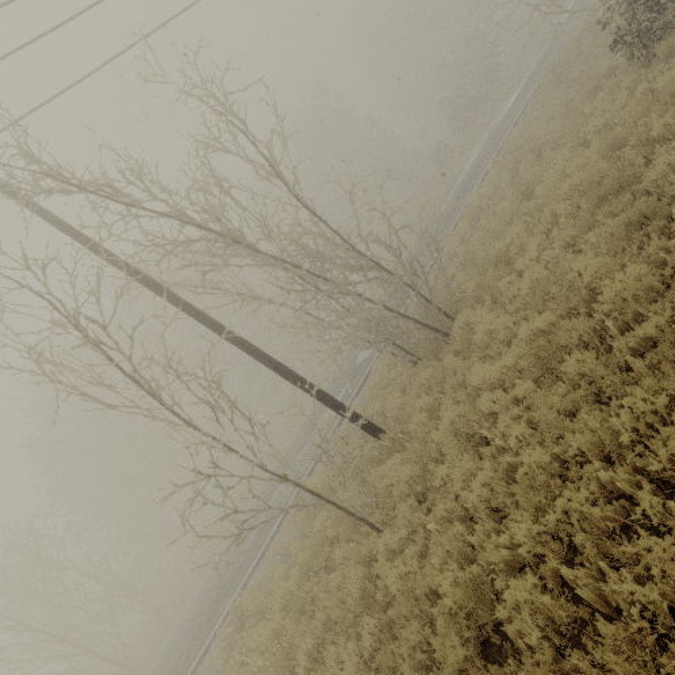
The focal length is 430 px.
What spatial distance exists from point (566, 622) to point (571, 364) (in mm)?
3162

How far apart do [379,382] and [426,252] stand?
8739mm

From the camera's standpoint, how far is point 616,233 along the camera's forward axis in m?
6.69

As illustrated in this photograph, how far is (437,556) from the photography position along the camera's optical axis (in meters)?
6.02

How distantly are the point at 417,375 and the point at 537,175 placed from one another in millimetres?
6691

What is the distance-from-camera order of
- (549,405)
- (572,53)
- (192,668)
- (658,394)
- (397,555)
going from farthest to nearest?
(572,53)
(192,668)
(397,555)
(549,405)
(658,394)

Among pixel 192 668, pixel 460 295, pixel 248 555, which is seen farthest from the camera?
pixel 248 555

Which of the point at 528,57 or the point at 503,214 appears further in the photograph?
the point at 528,57

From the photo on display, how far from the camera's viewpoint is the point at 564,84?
15.3 meters

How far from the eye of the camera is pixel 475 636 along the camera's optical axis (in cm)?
479

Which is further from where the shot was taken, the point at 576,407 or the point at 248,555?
the point at 248,555

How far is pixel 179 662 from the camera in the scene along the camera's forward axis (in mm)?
15111

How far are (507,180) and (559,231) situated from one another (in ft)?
24.7

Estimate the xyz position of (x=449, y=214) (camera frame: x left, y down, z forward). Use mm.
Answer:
(-5642, -6112, 21135)

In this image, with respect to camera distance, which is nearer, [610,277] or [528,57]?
[610,277]

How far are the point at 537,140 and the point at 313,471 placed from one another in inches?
541

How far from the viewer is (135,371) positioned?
7.19 meters

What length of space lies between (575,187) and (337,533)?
947cm

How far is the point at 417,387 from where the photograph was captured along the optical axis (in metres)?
10.9
